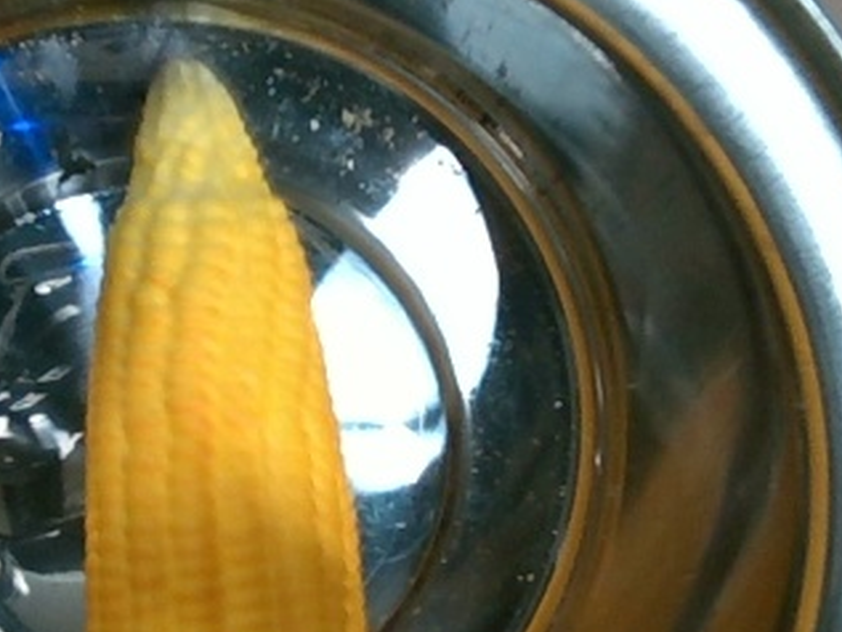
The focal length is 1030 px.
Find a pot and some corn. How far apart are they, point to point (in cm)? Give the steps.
Pot: at (800, 264), depth: about 14.9 cm
Corn: at (227, 582), depth: about 14.9 cm
Offset across the image: about 9.6 cm
Depth offset = 14.9 - 14.9 = 0.0 cm
Distance = sqrt(offset across the image^2 + depth offset^2) = sqrt(9.6^2 + 0.0^2) = 9.6 cm
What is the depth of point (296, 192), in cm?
20.7
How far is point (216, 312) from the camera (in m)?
0.16
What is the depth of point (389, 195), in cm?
20.8
